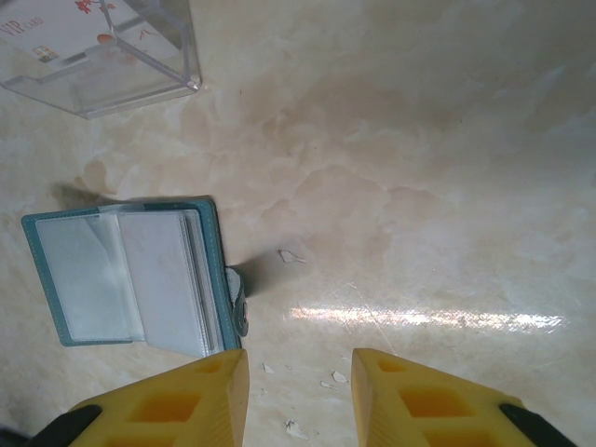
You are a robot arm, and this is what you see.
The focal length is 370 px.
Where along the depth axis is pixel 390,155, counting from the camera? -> Approximately 15.7 centimeters.
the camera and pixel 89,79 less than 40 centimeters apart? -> yes
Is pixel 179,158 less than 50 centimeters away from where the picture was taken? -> yes
